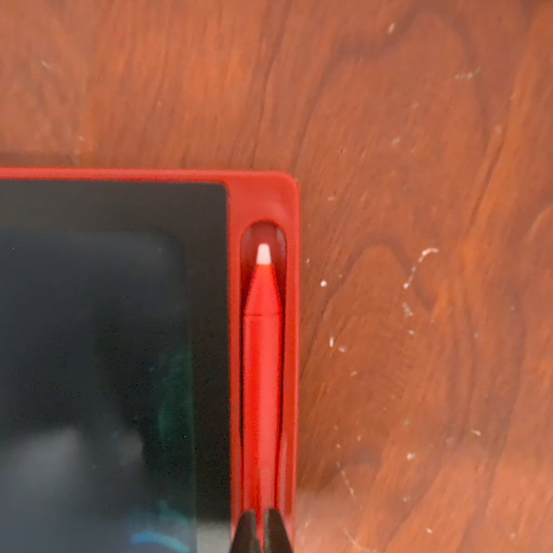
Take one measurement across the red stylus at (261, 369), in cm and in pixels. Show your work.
Actual span ≈ 6.3 cm
Edge pixels: (261, 244), (261, 539)
Apparent span = 539 − 244 = 295 px
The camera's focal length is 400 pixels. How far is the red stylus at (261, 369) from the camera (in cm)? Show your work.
Distance = focal length × actual span / apparent span = 400 × 6.3 / 295 = 8.5 cm
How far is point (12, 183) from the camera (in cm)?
8.1
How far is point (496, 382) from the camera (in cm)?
9.8
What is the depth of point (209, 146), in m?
0.082
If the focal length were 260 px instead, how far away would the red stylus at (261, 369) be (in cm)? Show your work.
Distance = focal length × actual span / apparent span = 260 × 6.3 / 295 = 5.6 cm
